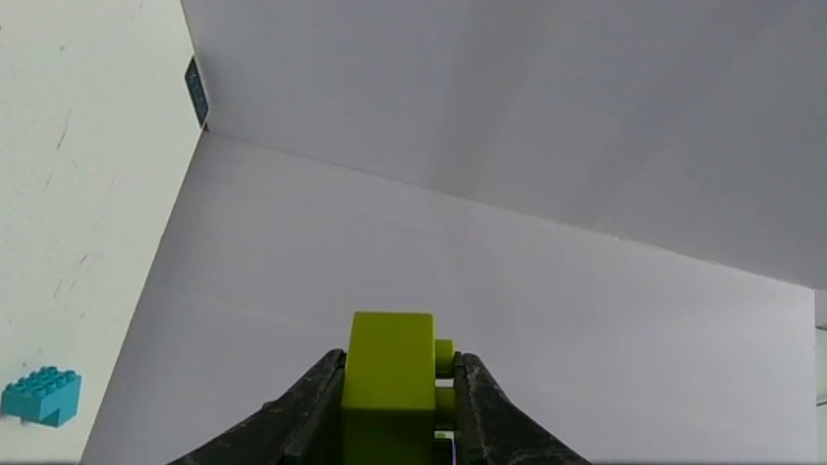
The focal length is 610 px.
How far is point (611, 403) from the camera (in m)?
0.840
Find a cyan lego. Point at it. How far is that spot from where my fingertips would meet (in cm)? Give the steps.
Where the fingertips would meet: at (403, 365), depth ≈ 14.9 cm
Cyan lego: at (44, 398), depth ≈ 49.2 cm
Forward = object depth − fingertip depth = 49.2 − 14.9 = 34.3 cm
Right of the fingertips ≈ -30.5 cm
Down from the fingertips ≈ 6.7 cm
Straight-line distance = √(forward² + right² + down²) = √(34.3² + (-30.5)² + 6.7²) = 46.4 cm
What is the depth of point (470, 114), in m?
0.721
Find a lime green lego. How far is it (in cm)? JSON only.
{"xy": [397, 356], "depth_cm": 13.5}
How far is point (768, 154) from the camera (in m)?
0.681
